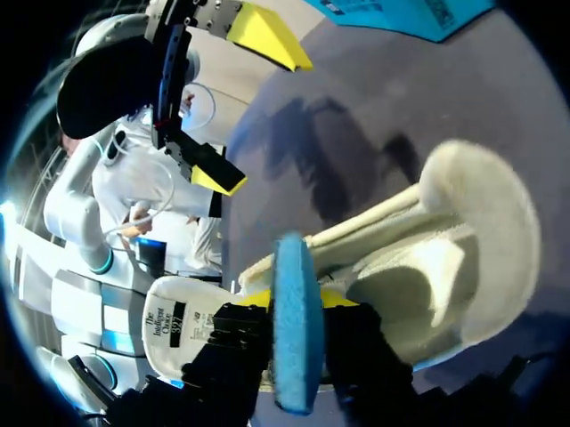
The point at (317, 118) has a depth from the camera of 26.5 cm.
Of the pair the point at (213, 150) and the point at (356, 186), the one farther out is the point at (356, 186).
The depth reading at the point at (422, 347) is 9.5 cm.
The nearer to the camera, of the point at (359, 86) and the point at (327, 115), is the point at (359, 86).
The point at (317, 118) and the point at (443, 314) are 29.5 cm apart.
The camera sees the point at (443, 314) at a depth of 9.0 cm.
